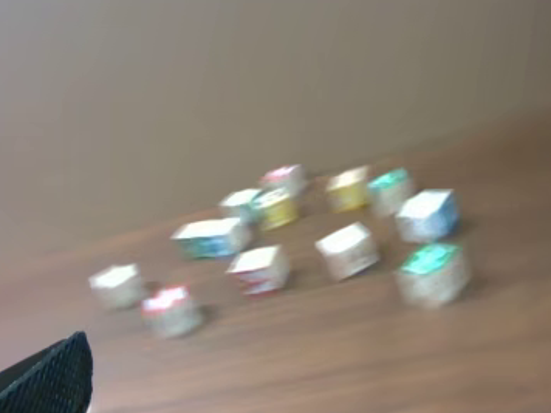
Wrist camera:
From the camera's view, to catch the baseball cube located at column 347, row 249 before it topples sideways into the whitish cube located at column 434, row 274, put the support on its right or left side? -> Right
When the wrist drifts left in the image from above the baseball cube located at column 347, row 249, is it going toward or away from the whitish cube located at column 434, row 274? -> Away from
